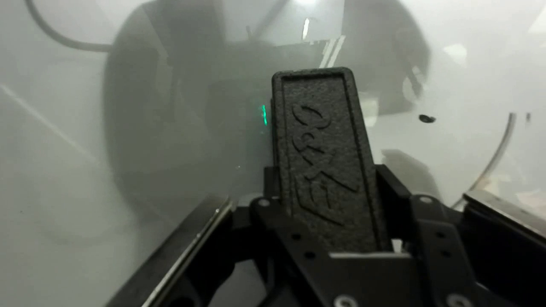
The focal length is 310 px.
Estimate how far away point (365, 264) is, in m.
0.09
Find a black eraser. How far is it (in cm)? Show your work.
Position in the image: (321, 141)
Edges: (278, 173), (370, 153)
Apparent span = sqrt((370 - 278)**2 + (173 - 153)**2) = 94 px
Actual span ~ 4.9 cm
Distance = focal length * actual span / apparent span = 310 * 4.9 / 94 = 16.2 cm
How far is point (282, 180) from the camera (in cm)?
15.2
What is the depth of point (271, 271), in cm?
10.3
